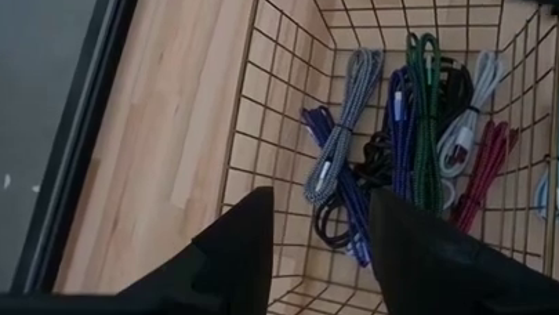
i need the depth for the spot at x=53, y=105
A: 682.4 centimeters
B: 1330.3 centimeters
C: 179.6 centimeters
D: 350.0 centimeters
C: 179.6 centimeters
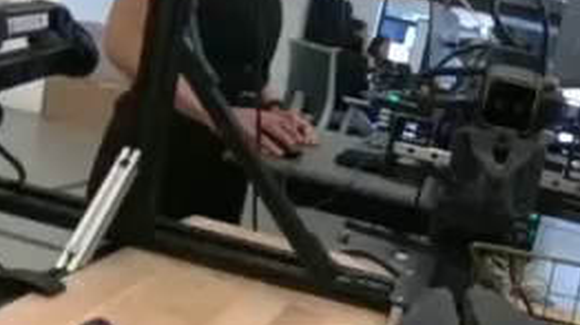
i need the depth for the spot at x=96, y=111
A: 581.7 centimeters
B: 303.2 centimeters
A: 581.7 centimeters
